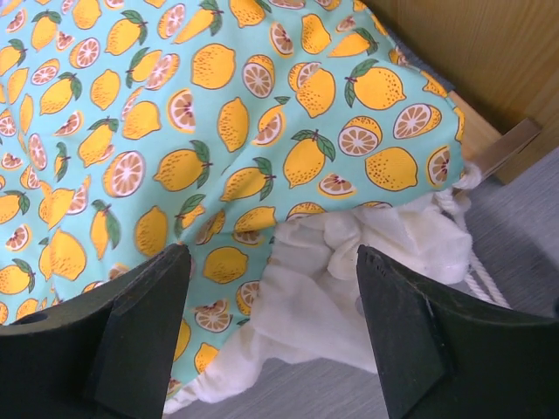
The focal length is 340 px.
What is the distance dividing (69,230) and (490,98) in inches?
8.52

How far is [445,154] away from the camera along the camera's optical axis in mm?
135

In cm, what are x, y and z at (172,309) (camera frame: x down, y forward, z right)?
(3.5, 12.2, -3.8)

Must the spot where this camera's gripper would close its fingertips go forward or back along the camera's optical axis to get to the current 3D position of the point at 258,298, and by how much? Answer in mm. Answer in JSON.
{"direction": "forward", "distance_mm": 21}

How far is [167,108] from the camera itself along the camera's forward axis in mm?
149

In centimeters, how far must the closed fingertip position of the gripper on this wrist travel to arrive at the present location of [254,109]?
6.4

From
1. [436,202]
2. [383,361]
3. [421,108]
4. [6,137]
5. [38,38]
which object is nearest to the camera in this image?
[383,361]

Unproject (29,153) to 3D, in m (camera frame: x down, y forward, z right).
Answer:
(-0.034, 0.197, -0.146)

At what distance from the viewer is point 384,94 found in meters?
0.137

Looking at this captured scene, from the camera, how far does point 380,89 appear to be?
0.137 metres

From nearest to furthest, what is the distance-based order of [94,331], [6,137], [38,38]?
[94,331] < [38,38] < [6,137]

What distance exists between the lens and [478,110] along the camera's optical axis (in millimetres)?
196

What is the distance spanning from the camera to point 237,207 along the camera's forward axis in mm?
152

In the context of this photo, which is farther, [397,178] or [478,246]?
[478,246]

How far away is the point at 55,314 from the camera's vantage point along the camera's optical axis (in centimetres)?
7.4

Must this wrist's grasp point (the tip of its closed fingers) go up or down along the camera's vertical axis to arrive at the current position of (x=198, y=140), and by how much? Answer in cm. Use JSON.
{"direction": "up", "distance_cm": 4.9}

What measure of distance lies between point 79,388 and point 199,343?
0.111 meters

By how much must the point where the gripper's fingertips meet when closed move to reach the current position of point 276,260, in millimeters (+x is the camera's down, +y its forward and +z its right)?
(6, 23, 1)

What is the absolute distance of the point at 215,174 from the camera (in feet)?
0.491

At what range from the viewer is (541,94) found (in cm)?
14.2

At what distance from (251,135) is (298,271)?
71mm

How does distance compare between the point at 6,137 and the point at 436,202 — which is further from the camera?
the point at 6,137

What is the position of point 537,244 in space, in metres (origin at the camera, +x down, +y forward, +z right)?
(0.024, 0.240, 0.182)

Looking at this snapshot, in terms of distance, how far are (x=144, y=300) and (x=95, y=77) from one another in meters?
0.148

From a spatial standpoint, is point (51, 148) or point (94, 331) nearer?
point (94, 331)

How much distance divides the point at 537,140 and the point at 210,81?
0.159 m

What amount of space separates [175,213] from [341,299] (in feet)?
0.325
